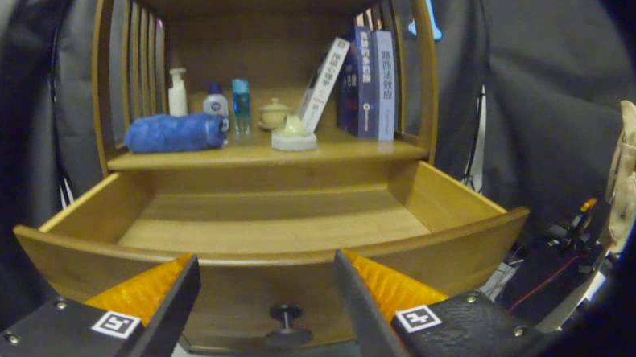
Prompt: Which object lies further away from the lens, the point at 186,153 or the books located at 365,83? Reply in plain English.
Response: Of the two, the point at 186,153 and the books located at 365,83, the farther is the books located at 365,83.

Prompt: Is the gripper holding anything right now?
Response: No, its fingers are open with nothing between them.

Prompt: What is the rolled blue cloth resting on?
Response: It is resting on the wooden shelf above the open drawer.

Prompt: Please tell me the depth of the white book located at 323,84 as seen from the camera. Use centimetres. Reply in plain English.
Response: From the viewpoint of this photo, the white book located at 323,84 is 52 cm away.

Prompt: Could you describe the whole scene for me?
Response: A wooden cabinet stands in front of dark grey draped fabric, with its wide drawer pulled open and looking empty. The shelf above it holds a rolled blue cloth, some bottles, a small lidded pot, a pale object on a white base and several books. Two gripper fingers with orange inner pads reach in from the bottom of the view.

Prompt: Find the distance between the point at 457,182 and the camera. Use centimetres. Reply in plain English.
Response: The depth of the point at 457,182 is 34 cm.

Prompt: Figure out whether the point at 163,40 or the point at 277,37 is nearer the camera. Reply in plain English.
Response: Weighing the point at 277,37 against the point at 163,40 for camera distance, the nearer is the point at 163,40.

